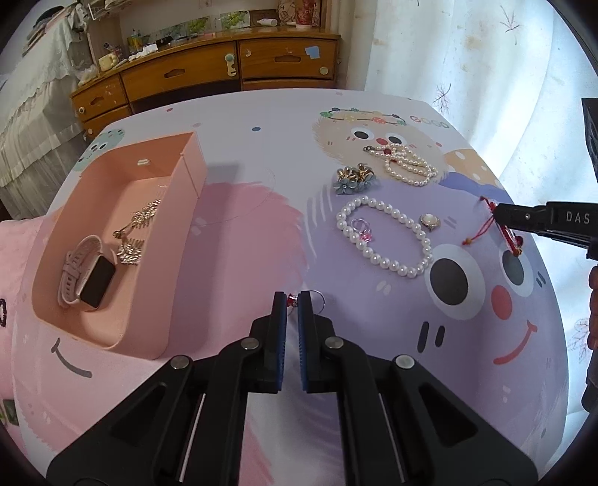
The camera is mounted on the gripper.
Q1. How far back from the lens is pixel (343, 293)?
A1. ~14.8 centimetres

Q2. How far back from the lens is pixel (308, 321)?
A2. ~9.5 centimetres

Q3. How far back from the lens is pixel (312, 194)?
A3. ~19.7 centimetres

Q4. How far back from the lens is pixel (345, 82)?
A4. ~62.9 centimetres

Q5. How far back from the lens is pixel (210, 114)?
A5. ~29.2 centimetres

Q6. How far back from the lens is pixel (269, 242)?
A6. ~16.9 centimetres

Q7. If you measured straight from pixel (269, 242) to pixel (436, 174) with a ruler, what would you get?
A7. ~20.1 centimetres

